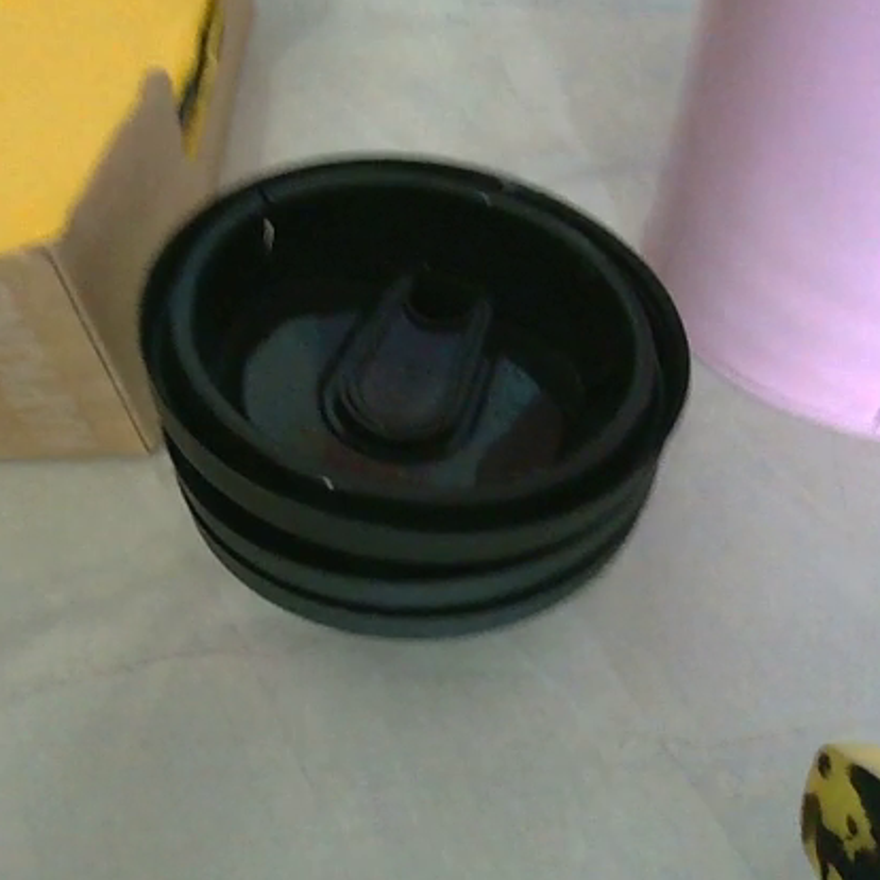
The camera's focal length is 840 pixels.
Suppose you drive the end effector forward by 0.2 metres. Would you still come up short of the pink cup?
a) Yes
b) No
b)
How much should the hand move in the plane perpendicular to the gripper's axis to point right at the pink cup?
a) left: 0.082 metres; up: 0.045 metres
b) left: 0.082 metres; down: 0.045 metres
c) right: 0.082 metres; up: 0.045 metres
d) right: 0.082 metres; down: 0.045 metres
c)
